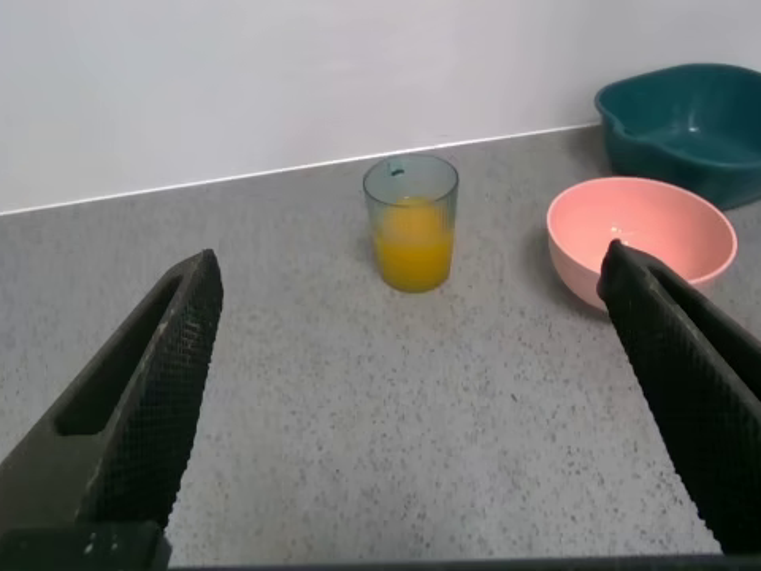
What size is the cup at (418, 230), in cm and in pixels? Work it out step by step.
Actual size ≈ 13.0 cm
Edge pixels: (406, 154), (428, 290)
Apparent size = √((428 - 406)² + (290 - 154)²) = 138 px
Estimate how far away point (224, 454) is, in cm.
39.5
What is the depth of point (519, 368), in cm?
42.4
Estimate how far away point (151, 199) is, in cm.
67.7
